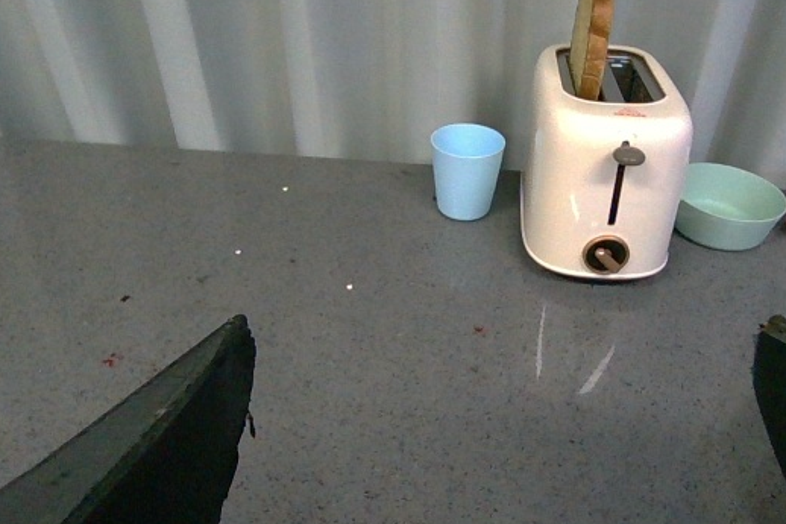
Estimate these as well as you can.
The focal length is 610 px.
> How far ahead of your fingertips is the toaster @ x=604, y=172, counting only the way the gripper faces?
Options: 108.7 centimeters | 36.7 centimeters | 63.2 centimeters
36.7 centimeters
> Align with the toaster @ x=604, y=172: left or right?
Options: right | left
right
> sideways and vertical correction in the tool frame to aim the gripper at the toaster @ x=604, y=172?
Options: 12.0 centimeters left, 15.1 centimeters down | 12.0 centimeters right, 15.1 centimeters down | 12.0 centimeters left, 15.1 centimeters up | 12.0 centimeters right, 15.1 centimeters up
12.0 centimeters right, 15.1 centimeters down
